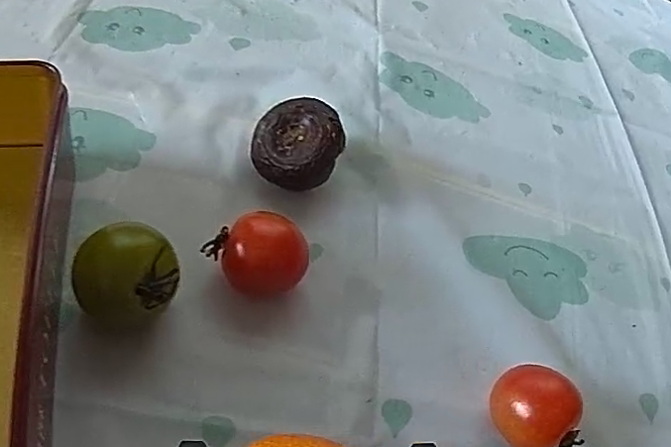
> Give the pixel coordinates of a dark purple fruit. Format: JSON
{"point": [299, 143]}
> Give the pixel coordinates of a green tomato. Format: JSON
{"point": [126, 279]}
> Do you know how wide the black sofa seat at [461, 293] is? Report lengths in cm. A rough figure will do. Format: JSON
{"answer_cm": null}
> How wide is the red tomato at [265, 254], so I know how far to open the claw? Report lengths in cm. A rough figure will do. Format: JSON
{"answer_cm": 3}
